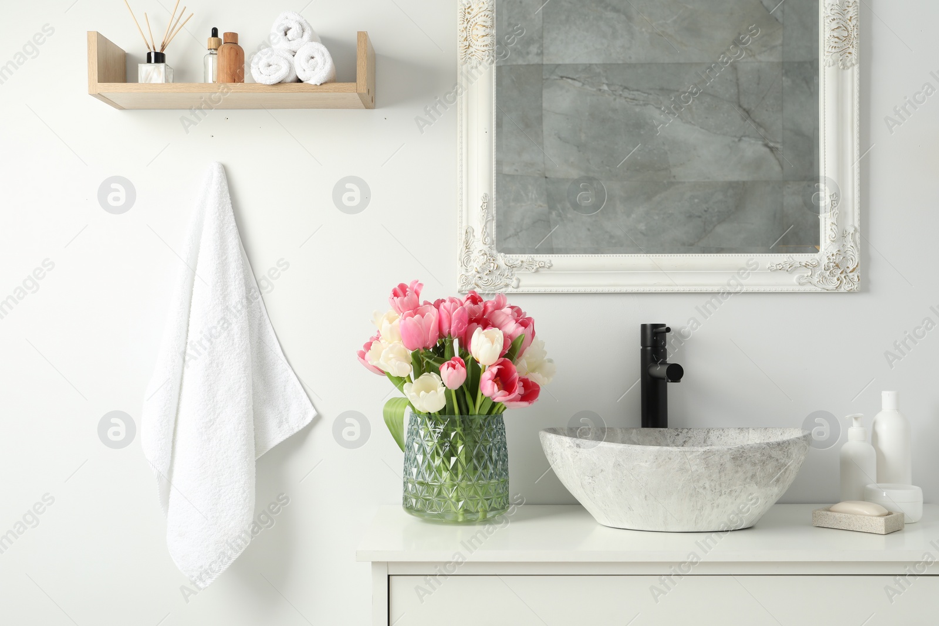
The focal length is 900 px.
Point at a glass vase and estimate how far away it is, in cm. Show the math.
Location: (455, 467)
Endpoints: (446, 415), (467, 523)
Size in the image = sqrt((467 - 446)^2 + (523 - 415)^2) = 110 px
Physical size ≈ 17.7 cm
Distance from the camera = focal length * physical size / size in the image = 900 * 17.7 / 110 = 144.8 cm
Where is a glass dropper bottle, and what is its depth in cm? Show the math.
Location: (212, 57)
Endpoints: (209, 81), (216, 28)
Size in the image = sqrt((216 - 209)^2 + (81 - 28)^2) = 53 px
Physical size ≈ 9.7 cm
Distance from the camera = focal length * physical size / size in the image = 900 * 9.7 / 53 = 164.7 cm
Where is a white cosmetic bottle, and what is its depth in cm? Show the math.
Location: (892, 442)
Endpoints: (887, 391), (896, 483)
Size in the image = sqrt((896 - 887)^2 + (483 - 391)^2) = 92 px
Physical size ≈ 16.1 cm
Distance from the camera = focal length * physical size / size in the image = 900 * 16.1 / 92 = 157.5 cm
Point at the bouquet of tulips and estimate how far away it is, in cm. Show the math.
Location: (455, 356)
Endpoints: (360, 350), (553, 363)
Size in the image = sqrt((553 - 360)^2 + (363 - 350)^2) = 193 px
Physical size ≈ 31.1 cm
Distance from the camera = focal length * physical size / size in the image = 900 * 31.1 / 193 = 145.0 cm
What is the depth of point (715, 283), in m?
1.68
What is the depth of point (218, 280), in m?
1.65
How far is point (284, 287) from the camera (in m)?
1.70
